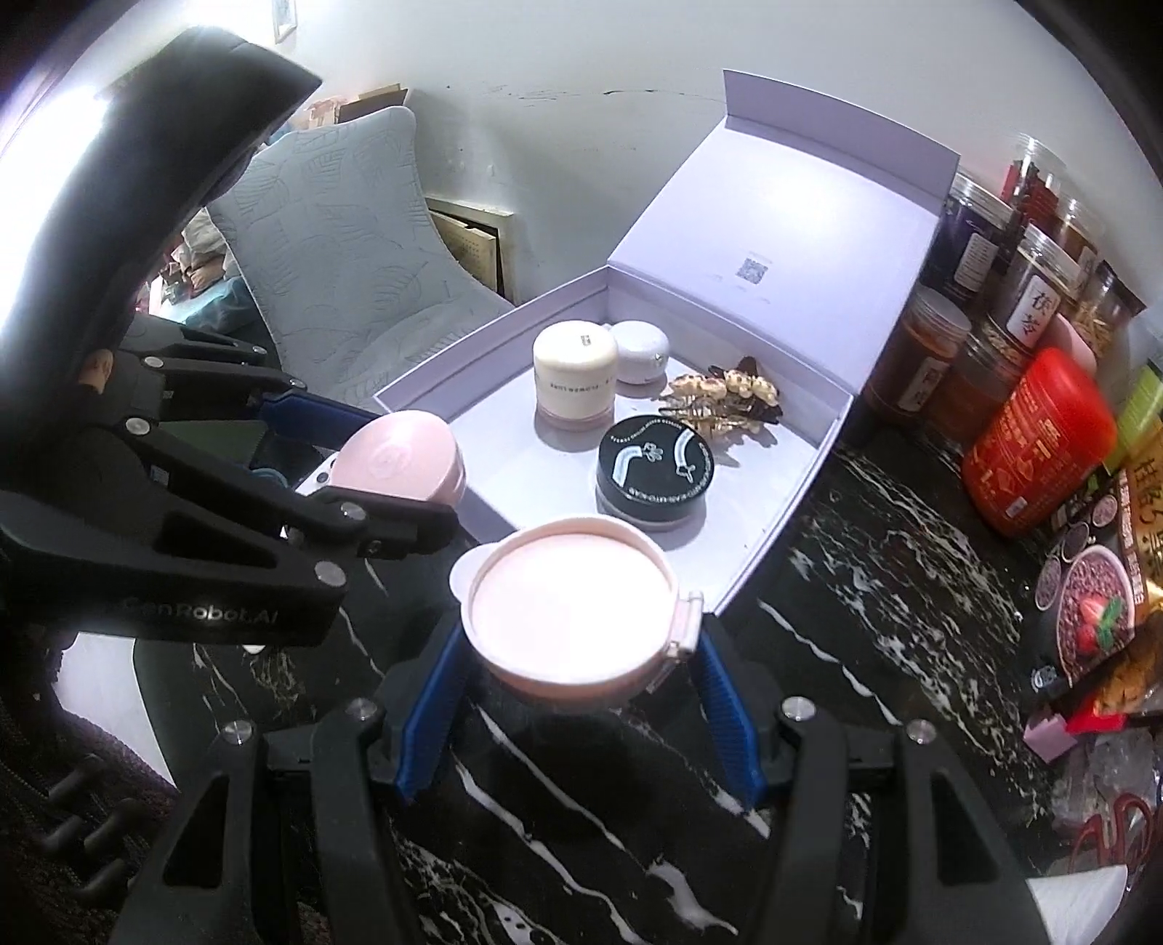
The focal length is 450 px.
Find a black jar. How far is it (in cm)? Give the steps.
Location: (655, 466)
Endpoints: (598, 448), (706, 492)
Apparent size = sqrt((706 - 598)^2 + (492 - 448)^2) = 117 px
Actual size: about 6.5 cm
Depth = focal length * actual size / apparent size = 450 * 6.5 / 117 = 25.0 cm
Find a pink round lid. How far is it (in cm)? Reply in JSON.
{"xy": [408, 459], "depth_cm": 14.8}
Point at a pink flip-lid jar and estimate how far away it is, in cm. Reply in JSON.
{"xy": [571, 626], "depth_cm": 11.3}
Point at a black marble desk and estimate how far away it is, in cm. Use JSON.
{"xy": [836, 655], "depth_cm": 22.1}
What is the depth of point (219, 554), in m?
0.07
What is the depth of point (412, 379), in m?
0.26
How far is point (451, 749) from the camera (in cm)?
19.5
